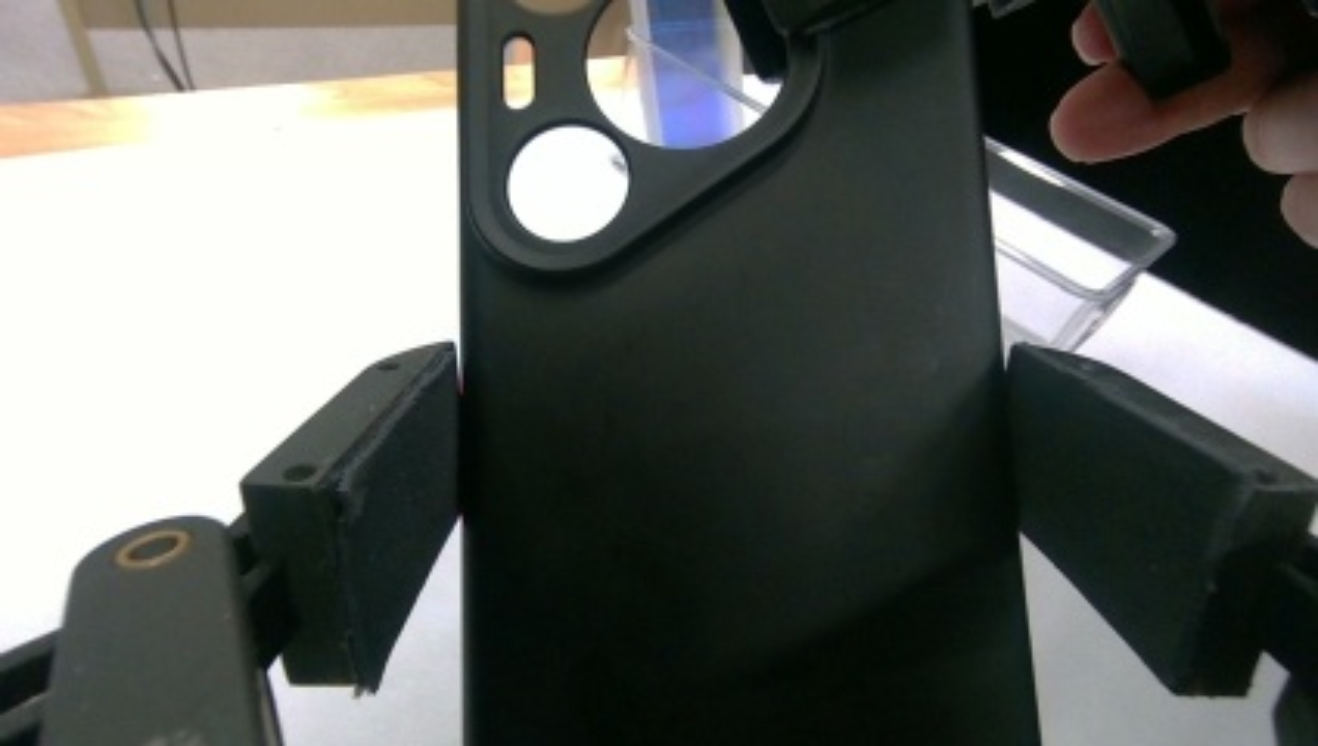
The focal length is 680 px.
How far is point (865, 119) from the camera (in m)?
0.10
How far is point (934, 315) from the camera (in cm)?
9.3
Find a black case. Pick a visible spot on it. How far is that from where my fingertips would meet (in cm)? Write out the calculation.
Where the fingertips would meet: at (719, 385), depth: about 11.2 cm
Black case: at (744, 557), depth: about 9.1 cm
Ahead = object depth - fingertip depth = 9.1 - 11.2 = -2.1 cm
Right of the fingertips: about 0.2 cm
Down from the fingertips: about 2.3 cm
Total distance = sqrt(ahead^2 + right^2 + down^2) = sqrt((-2.1)^2 + 0.2^2 + 2.3^2) = 3.1 cm
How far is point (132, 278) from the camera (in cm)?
25.1
